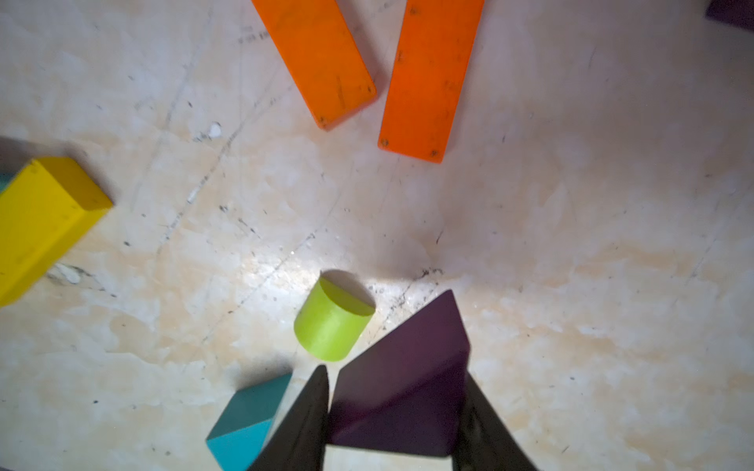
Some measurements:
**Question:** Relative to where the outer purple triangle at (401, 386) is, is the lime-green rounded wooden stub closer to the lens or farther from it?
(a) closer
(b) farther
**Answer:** b

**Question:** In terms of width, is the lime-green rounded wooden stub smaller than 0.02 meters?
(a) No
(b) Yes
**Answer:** a

